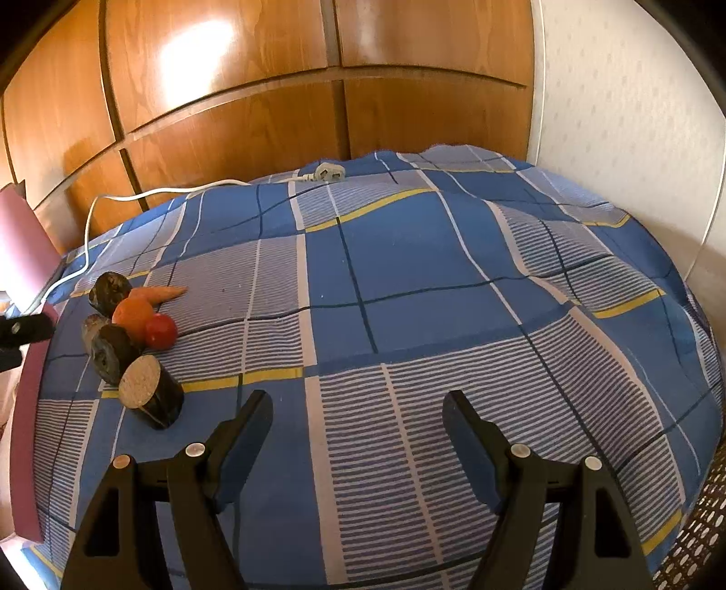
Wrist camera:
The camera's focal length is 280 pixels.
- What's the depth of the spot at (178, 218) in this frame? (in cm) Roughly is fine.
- 32 cm.
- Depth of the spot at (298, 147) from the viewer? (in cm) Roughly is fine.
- 39 cm.
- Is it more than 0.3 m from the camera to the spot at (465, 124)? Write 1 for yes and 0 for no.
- 1
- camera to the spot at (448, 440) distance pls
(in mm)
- 115 mm.
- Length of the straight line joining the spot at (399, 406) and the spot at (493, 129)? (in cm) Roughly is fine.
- 55 cm.
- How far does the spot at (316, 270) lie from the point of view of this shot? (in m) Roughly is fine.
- 0.21 m.
